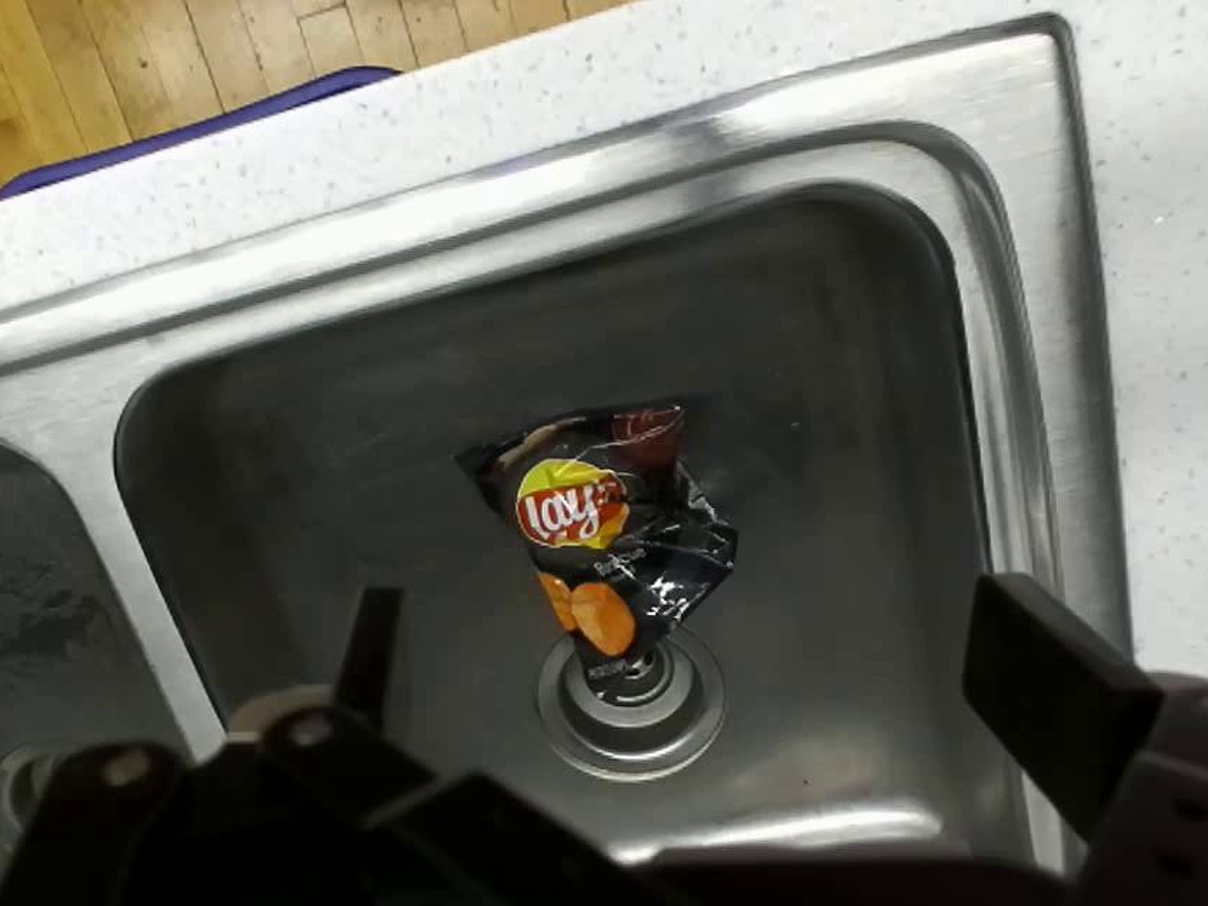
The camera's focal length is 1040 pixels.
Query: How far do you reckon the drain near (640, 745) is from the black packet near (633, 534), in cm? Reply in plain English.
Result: The drain near (640, 745) and the black packet near (633, 534) sit about 17.7 cm from each other.
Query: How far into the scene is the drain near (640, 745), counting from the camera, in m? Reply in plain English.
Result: The drain near (640, 745) lies at roughly 0.652 m from the camera.
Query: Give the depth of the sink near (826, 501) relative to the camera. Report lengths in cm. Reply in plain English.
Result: From where the picture was taken, the sink near (826, 501) is about 56.7 cm away.
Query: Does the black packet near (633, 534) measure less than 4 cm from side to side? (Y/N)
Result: N
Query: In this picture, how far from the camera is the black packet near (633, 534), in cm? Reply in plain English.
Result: The distance between the lens and the black packet near (633, 534) is 53.9 cm.
